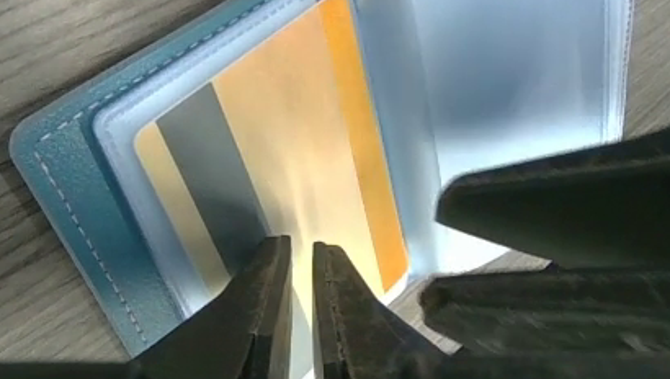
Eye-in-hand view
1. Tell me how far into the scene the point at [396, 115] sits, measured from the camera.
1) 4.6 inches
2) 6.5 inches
2
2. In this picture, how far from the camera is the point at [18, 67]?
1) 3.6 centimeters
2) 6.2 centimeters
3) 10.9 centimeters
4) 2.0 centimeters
3
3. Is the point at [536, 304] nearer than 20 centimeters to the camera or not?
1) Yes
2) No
1
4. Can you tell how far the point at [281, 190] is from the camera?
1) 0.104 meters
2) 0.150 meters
2
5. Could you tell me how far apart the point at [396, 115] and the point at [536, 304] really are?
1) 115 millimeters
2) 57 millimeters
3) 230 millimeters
2
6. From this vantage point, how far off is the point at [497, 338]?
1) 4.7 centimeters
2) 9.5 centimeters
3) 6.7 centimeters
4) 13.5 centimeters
4
